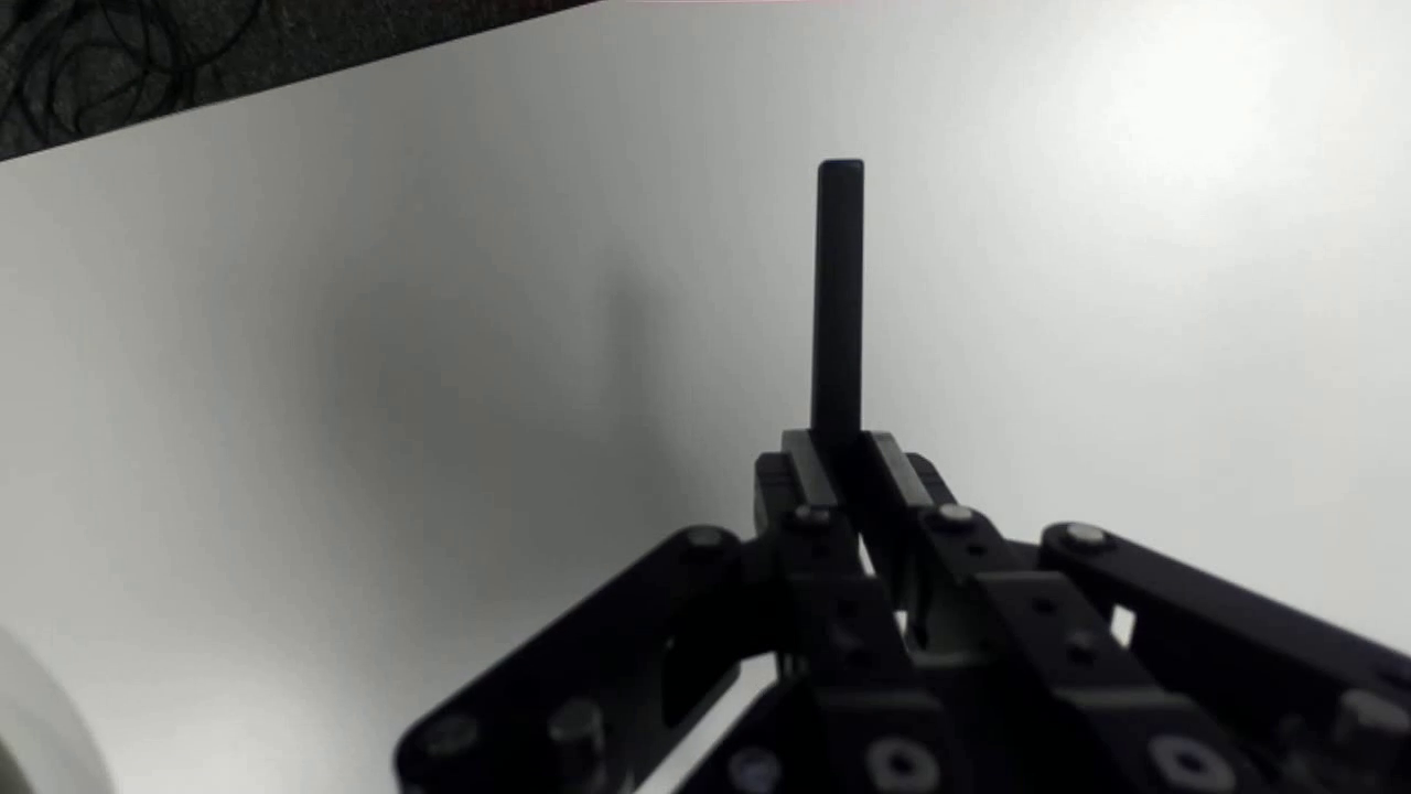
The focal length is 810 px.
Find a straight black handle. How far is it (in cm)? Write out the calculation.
Location: (840, 293)
Opposite edges: (835, 449), (839, 159)
Apparent size = √((839 - 835)² + (449 - 159)²) = 290 px
Physical size ≈ 6.1 cm
Depth = focal length × physical size / apparent size = 810 × 6.1 / 290 = 17.0 cm
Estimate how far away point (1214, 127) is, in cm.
26.2
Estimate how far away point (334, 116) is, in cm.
31.0
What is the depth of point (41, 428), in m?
0.36
